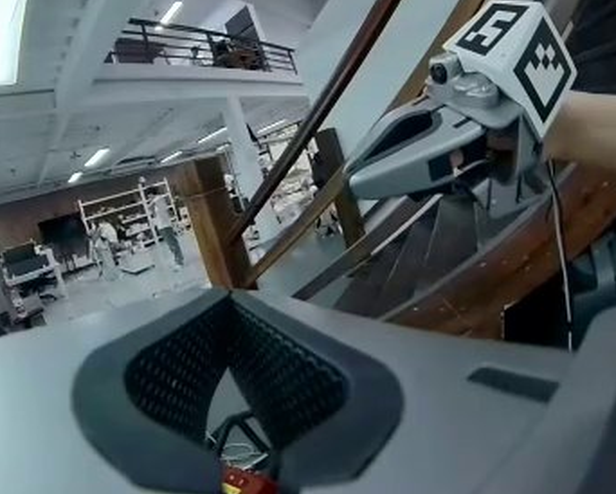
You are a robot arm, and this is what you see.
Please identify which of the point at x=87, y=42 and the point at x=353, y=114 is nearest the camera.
The point at x=87, y=42.
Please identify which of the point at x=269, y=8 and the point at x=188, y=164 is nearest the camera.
The point at x=188, y=164.
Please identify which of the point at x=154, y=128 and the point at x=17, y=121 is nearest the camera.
The point at x=17, y=121.
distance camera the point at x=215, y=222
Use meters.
Approx. 1.13 m.
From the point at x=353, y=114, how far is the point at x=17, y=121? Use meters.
Approx. 3.93 m.
